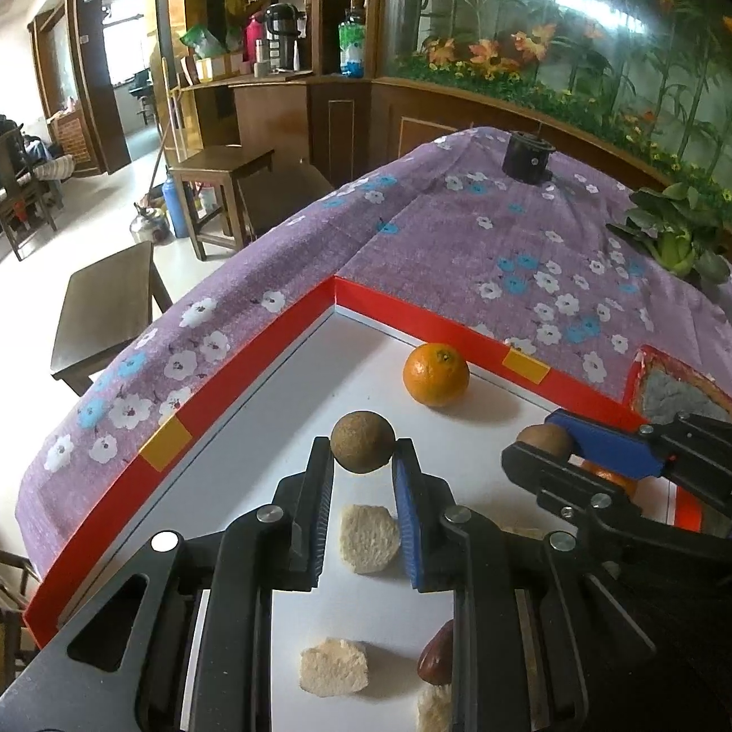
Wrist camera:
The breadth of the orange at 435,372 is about 3 centimeters.
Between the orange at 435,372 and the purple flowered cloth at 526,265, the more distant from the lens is the purple flowered cloth.
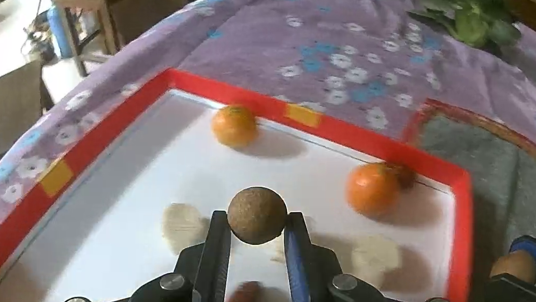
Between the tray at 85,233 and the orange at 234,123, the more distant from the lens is the orange.
